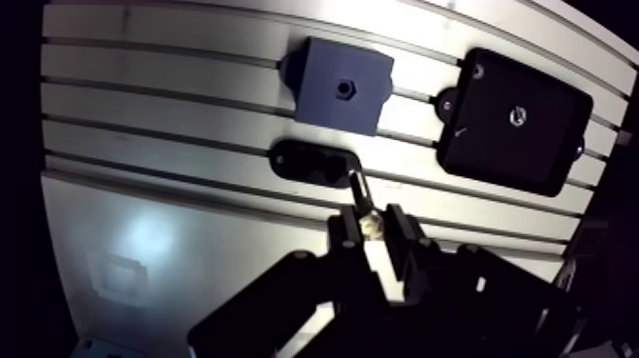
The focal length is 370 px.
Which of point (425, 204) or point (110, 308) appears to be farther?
point (110, 308)

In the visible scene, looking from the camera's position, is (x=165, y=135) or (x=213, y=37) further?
(x=165, y=135)

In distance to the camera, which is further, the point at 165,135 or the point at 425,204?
the point at 425,204

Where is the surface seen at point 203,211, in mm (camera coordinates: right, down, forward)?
(-122, 35, 425)

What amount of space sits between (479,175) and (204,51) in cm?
34.9

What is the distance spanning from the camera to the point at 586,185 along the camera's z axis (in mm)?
435

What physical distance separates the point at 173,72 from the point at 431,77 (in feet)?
0.92

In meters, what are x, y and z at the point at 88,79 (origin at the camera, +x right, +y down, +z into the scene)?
(-0.256, -0.122, 0.364)

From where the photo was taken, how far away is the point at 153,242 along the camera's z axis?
1.463 ft

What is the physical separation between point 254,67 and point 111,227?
281 millimetres

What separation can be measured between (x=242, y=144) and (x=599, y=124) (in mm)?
488

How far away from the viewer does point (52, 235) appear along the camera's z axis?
44.3 centimetres

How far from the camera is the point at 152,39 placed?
349mm

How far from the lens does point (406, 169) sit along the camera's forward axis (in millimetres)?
417

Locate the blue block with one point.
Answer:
(341,83)

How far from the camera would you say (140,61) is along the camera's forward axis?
14.13 inches

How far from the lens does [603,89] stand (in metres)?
0.36

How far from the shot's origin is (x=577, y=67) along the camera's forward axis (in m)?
0.36
